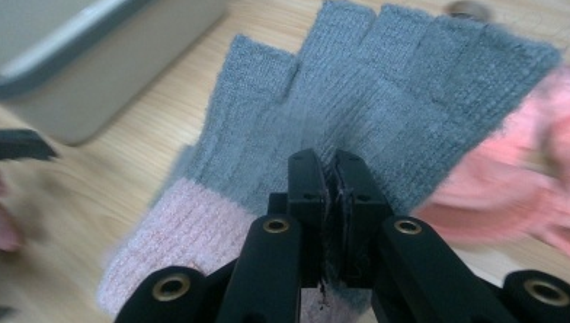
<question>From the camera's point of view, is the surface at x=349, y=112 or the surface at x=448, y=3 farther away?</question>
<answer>Looking at the surface at x=448, y=3 and the surface at x=349, y=112, the one further back is the surface at x=448, y=3.</answer>
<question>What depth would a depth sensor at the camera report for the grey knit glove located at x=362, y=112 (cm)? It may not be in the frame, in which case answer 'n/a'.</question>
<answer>The camera is separated from the grey knit glove located at x=362, y=112 by 10.3 cm.</answer>
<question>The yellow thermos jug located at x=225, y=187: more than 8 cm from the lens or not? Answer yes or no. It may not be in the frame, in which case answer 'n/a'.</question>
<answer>n/a</answer>
